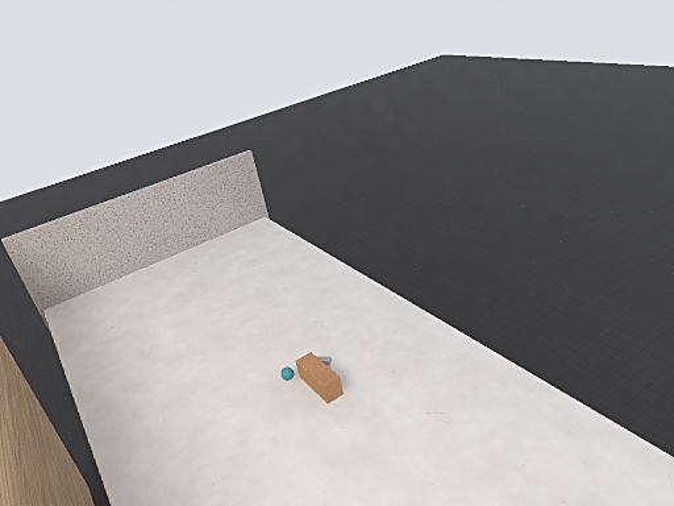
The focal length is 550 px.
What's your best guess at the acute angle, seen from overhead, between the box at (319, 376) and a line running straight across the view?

56 degrees

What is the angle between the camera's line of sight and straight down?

62 degrees

